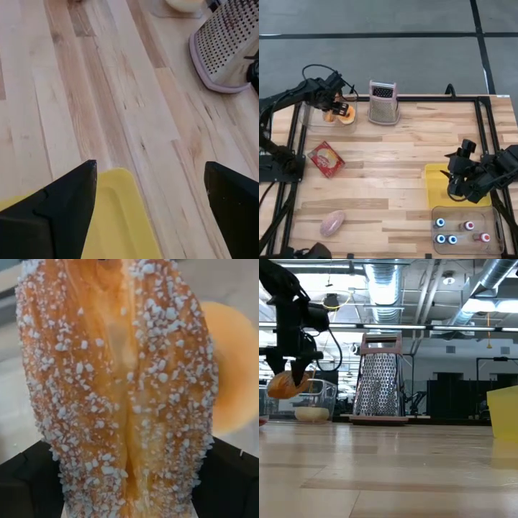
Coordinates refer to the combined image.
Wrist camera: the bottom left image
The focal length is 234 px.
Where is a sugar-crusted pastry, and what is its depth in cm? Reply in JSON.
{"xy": [118, 389], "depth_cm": 6.5}
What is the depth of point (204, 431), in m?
0.068
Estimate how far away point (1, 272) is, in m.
0.196
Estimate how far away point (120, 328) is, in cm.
6.4
